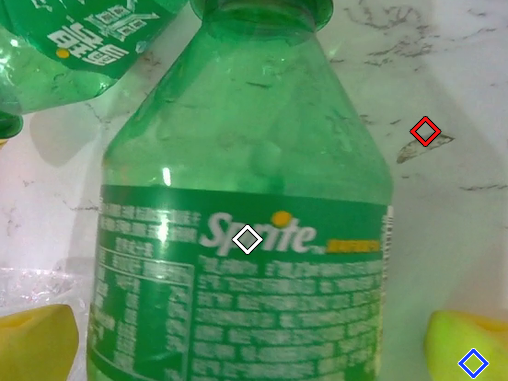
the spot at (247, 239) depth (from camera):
5.8 centimeters
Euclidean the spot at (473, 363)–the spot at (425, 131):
5.6 centimeters
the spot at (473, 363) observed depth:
7.7 centimeters
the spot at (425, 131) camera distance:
9.7 centimeters
